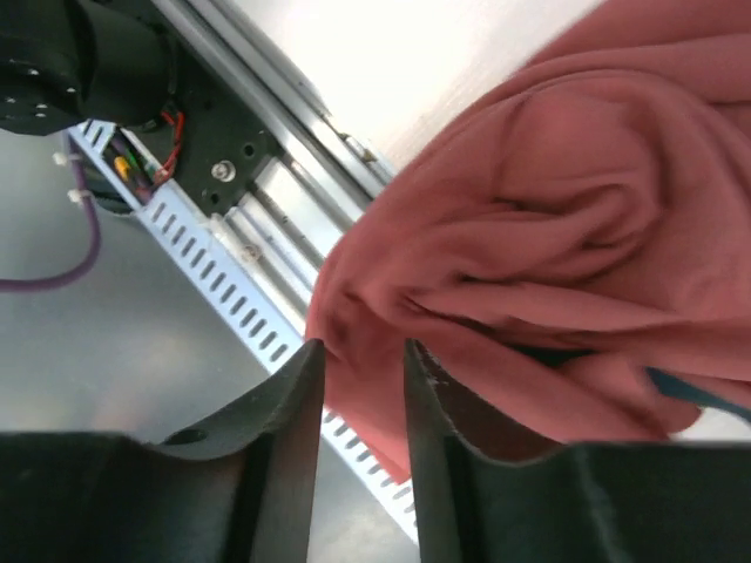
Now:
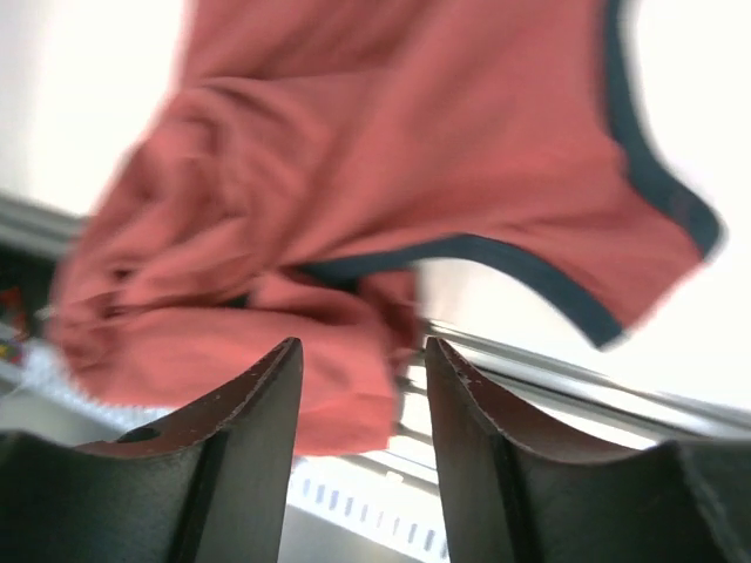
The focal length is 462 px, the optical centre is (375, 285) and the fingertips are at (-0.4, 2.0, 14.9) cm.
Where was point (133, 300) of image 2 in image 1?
[429, 303]
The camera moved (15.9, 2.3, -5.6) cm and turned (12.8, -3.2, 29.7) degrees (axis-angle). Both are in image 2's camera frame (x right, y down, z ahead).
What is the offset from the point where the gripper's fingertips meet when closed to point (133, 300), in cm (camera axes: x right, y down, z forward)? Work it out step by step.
In image 1: (429, 303)
Lens distortion: small
With the camera's turn undone = (429, 303) rotated by (-12.8, 3.2, -29.7) degrees = (485, 367)
Shift in x = 485 - 133 = 352 px
Pixels from centre = 485 - 375 = 110 px
Depth = (focal length * move right - pixels from centre * move ahead) / shift = (462 * 15.9 - 110 * (-5.6)) / 352 = (7345.8 - (-616)) / 352 = 7961.8 / 352 = 22.6 cm
Right of the camera ≈ -12.0 cm
Down from the camera ≈ 0.8 cm
Offset = (right, down, depth) - fingertips = (-12.0, 0.8, 22.6) - (-0.4, 2.0, 14.9) = (-11.6, -1.2, 7.7) cm
Would the fingertips close on that exact spot? no
